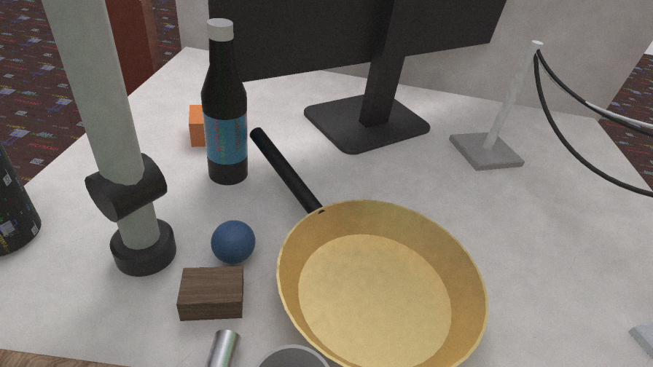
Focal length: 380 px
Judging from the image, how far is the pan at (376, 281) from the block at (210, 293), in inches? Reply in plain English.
Measured point to point, the pan at (376, 281) and the block at (210, 293) are 7.8 inches apart.
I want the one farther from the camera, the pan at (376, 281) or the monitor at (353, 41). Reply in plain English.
When the pan at (376, 281) and the monitor at (353, 41) are compared by camera distance, the farther is the monitor.
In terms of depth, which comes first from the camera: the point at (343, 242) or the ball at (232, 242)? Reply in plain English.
Comparing the point at (343, 242) and the ball at (232, 242), the smaller distance from the camera belongs to the ball at (232, 242).
